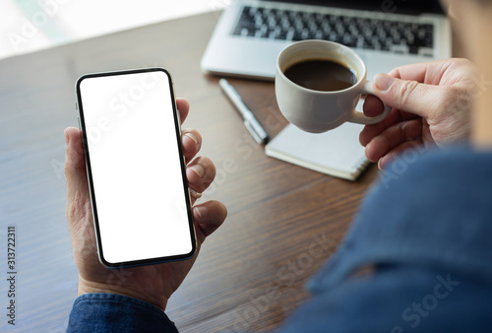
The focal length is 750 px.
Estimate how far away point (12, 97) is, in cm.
83.8
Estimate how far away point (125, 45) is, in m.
0.90
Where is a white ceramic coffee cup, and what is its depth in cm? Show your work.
Location: (318, 100)
Edges: (276, 62), (379, 121)
Size in the image = sqrt((379 - 276)^2 + (121 - 62)^2) = 119 px
True size: about 10.5 cm
Depth = focal length * true size / size in the image = 750 * 10.5 / 119 = 66.2 cm
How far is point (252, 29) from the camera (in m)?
0.90
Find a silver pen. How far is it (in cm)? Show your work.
Location: (244, 112)
Edges: (221, 79), (265, 141)
Size in the image = sqrt((265 - 221)^2 + (141 - 79)^2) = 76 px
True size: about 8.1 cm
Depth = focal length * true size / size in the image = 750 * 8.1 / 76 = 79.9 cm
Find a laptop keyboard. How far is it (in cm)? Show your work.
Location: (337, 30)
Edges: (240, 20), (433, 41)
Size in the image = sqrt((433 - 240)^2 + (41 - 20)^2) = 194 px
True size: about 23.2 cm
Depth = focal length * true size / size in the image = 750 * 23.2 / 194 = 89.7 cm
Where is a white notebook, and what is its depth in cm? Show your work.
Location: (322, 150)
Edges: (267, 144), (369, 161)
Size in the image = sqrt((369 - 267)^2 + (161 - 144)^2) = 103 px
True size: about 10.7 cm
Depth = focal length * true size / size in the image = 750 * 10.7 / 103 = 77.9 cm
